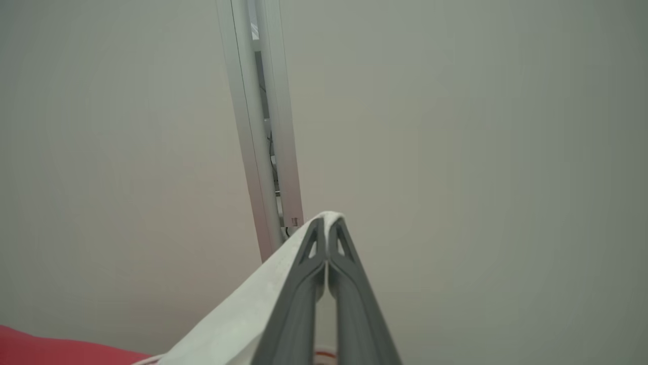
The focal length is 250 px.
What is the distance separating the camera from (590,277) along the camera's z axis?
0.374 metres

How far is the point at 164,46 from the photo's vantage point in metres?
0.336

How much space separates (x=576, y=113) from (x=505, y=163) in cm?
11.2

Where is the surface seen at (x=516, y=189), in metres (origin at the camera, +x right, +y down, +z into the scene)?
(0.277, 0.012, 0.353)

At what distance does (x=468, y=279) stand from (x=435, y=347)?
13.9cm

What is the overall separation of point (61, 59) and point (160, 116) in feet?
0.553

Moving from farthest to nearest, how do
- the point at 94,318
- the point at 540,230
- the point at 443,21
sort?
the point at 94,318 > the point at 540,230 > the point at 443,21

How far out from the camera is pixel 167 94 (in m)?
0.349

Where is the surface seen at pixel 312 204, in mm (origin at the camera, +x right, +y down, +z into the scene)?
(-16, 36, 381)

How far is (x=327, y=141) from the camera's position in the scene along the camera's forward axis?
0.359 meters

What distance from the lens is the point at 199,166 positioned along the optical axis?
14.52 inches

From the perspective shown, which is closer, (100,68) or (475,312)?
(100,68)

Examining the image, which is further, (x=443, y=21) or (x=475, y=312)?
(x=475, y=312)

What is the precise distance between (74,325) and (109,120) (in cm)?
38.6

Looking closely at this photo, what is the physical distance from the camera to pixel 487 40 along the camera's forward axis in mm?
315

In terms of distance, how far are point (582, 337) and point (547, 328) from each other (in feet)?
0.238

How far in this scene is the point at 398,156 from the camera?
356 mm

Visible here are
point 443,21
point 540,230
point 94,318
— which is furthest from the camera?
point 94,318

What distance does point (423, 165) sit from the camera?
1.169 feet

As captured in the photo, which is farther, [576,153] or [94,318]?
[94,318]

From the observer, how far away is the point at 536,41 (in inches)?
12.22

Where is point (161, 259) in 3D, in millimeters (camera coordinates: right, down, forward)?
(-262, 128, 402)

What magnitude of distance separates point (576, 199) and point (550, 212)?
0.042m
